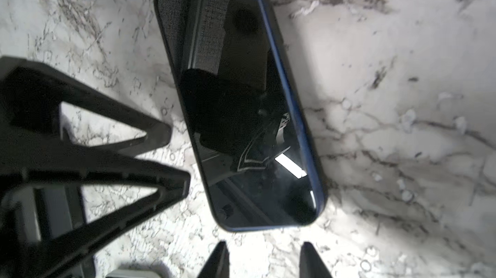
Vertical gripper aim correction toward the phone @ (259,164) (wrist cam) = Up
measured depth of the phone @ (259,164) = 5 in
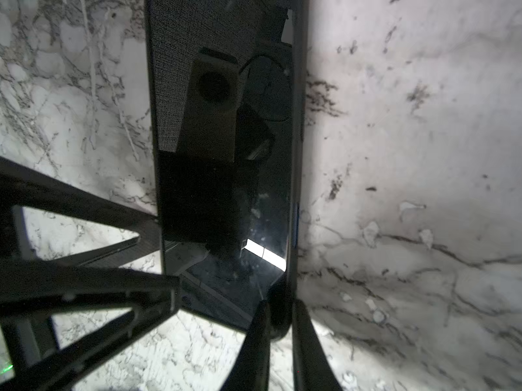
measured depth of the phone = 4 in
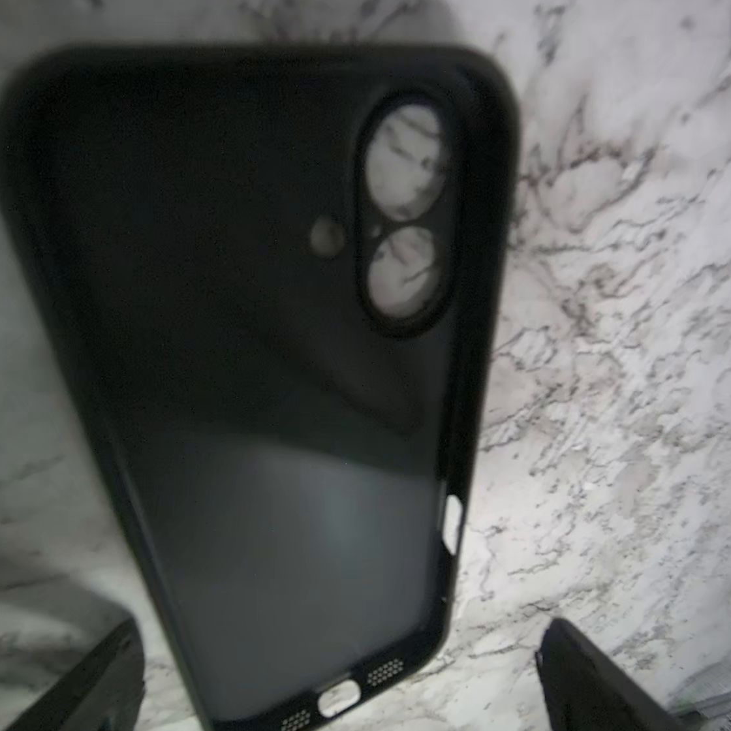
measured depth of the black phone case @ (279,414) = 3 in
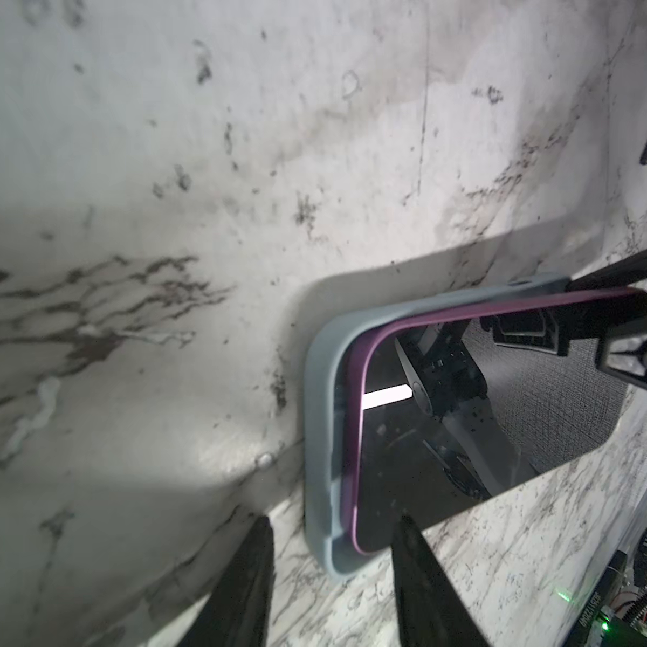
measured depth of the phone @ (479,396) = 5 in
